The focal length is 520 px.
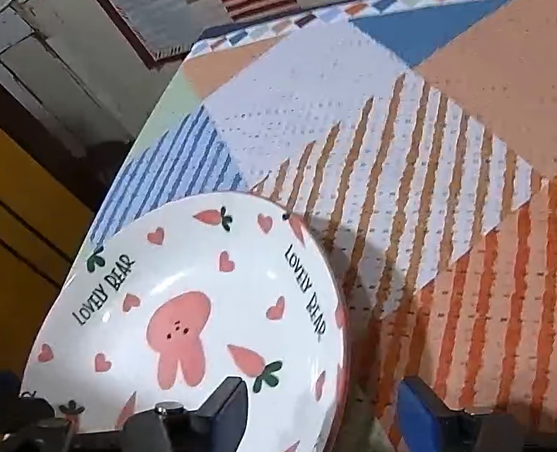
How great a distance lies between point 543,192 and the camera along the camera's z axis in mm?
214

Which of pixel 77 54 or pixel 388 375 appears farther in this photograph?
pixel 77 54

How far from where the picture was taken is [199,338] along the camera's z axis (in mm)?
255

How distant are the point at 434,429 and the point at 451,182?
6.53 inches

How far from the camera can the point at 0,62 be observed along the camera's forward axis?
1.743m

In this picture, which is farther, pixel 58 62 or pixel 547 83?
pixel 58 62

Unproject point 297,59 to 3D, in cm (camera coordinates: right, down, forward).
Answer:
(1.2, -12.1, 36.9)

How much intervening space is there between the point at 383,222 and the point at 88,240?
22.9 cm

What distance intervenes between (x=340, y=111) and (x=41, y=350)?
8.89 inches

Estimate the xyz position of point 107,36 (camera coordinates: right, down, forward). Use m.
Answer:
(-0.518, -0.577, 1.470)

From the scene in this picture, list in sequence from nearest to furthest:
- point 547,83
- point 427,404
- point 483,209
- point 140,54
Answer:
point 427,404 < point 483,209 < point 547,83 < point 140,54

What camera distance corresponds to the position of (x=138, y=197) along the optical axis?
37.0cm

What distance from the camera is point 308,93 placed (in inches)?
13.32

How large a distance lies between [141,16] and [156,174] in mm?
1178

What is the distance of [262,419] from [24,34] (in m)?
1.767

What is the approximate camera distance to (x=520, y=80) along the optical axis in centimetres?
25.7

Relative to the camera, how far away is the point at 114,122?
1860mm

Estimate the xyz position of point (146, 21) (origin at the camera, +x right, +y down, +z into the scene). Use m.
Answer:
(-0.377, -0.579, 1.382)

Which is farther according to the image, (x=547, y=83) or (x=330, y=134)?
(x=330, y=134)

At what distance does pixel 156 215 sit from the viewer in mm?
289

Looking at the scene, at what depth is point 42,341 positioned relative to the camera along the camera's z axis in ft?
0.922

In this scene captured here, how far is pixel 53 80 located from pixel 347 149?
5.756ft

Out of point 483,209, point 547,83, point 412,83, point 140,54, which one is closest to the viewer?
point 483,209
